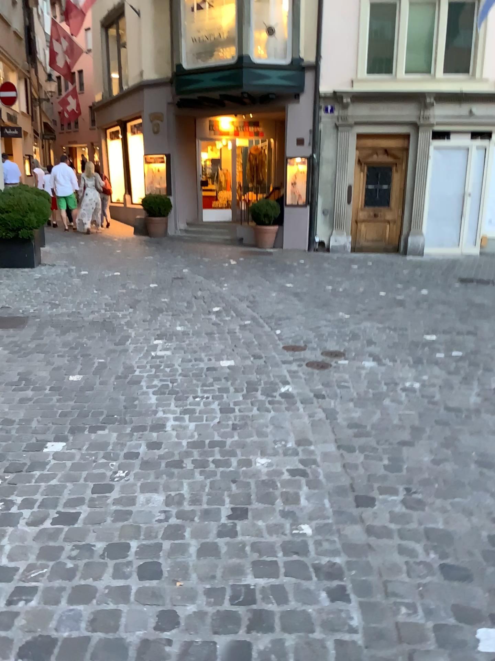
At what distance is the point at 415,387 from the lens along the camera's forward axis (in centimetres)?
359

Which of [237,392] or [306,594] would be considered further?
[237,392]

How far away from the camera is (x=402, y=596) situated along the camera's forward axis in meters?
1.78

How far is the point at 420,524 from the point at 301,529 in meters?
0.48

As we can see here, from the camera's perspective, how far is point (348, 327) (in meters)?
4.79

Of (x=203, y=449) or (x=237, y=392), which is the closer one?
(x=203, y=449)

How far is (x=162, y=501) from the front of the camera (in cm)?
229

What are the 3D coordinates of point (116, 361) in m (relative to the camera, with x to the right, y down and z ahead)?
(-0.98, 0.29, 4.11)

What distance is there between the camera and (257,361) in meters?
4.16

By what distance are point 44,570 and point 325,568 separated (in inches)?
38.0

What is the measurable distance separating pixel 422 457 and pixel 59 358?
271 centimetres

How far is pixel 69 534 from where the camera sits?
206 centimetres

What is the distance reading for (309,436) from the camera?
2936 millimetres

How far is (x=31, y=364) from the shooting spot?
397 centimetres

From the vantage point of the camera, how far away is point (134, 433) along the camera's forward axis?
2924 mm

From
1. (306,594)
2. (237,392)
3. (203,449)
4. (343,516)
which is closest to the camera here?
(306,594)

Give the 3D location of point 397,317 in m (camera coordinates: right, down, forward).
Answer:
(1.37, -0.05, 4.97)

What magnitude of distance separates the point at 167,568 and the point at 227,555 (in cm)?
21

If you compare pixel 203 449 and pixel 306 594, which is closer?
pixel 306 594

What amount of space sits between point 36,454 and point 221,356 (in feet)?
6.07

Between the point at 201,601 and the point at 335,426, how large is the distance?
1.50 m

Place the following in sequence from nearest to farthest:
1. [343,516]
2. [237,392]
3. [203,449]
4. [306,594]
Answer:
[306,594]
[343,516]
[203,449]
[237,392]

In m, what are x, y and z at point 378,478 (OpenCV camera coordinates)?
(0.61, 0.71, 2.52)
